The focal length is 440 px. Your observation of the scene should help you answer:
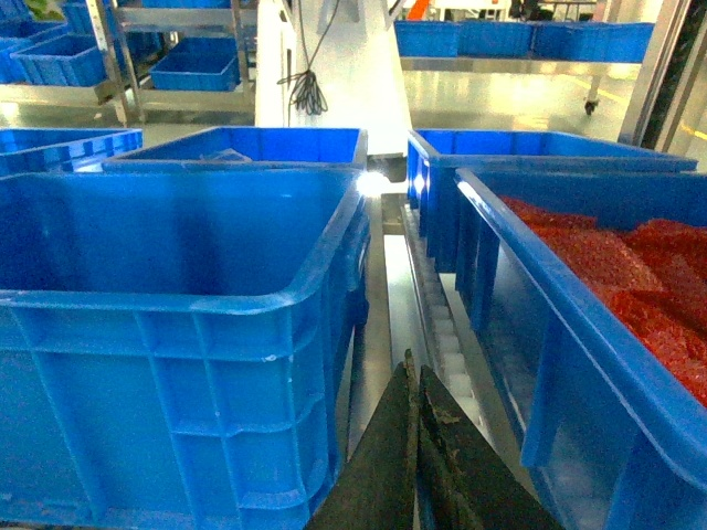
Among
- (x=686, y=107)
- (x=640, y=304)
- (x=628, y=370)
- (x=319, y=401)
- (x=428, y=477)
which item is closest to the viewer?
(x=428, y=477)

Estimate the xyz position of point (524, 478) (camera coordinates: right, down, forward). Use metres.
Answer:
(0.123, 0.155, 0.333)

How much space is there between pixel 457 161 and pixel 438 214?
0.270 feet

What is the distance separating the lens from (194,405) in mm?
228

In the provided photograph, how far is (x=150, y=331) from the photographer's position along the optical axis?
0.680 feet

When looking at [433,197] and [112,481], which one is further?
[433,197]

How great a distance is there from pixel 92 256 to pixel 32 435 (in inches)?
15.22

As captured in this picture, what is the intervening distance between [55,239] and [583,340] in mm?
622

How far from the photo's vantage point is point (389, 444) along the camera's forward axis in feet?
0.235

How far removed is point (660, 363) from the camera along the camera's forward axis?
7.35 inches

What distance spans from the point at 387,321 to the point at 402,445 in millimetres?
398

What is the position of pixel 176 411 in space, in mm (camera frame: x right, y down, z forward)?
(-97, 72, 230)

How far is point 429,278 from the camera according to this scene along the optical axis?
692mm

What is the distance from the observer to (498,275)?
0.422 m

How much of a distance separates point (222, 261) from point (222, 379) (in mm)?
372

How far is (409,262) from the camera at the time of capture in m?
0.825

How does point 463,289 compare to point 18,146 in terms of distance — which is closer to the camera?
point 463,289

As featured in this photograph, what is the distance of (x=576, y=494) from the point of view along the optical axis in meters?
0.272

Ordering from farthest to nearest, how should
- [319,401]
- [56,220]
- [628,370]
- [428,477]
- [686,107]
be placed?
[686,107], [56,220], [319,401], [628,370], [428,477]

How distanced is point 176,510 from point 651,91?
3.442ft

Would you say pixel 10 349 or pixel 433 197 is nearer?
pixel 10 349

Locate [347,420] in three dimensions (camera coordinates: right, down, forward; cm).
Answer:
(-1.2, 12.6, 37.9)

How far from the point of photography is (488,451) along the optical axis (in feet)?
0.237
